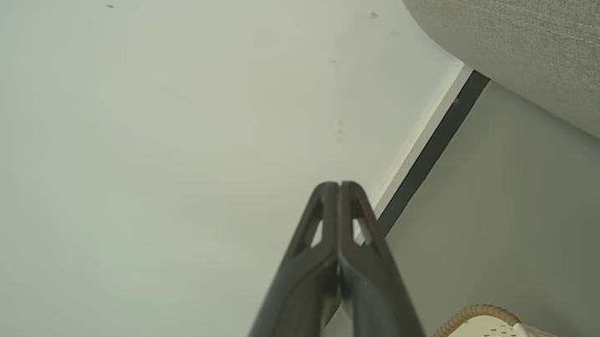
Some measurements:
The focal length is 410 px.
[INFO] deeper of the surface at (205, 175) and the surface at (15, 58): The surface at (205, 175)
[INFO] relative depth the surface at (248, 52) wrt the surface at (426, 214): -5.1 in
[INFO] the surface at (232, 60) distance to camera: 24.9 in
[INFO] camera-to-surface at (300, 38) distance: 24.6 in
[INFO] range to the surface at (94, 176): 27.7 in
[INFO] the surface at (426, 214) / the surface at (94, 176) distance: 23.1 in
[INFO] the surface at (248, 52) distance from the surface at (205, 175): 8.9 in
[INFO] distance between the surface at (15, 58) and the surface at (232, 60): 11.4 in
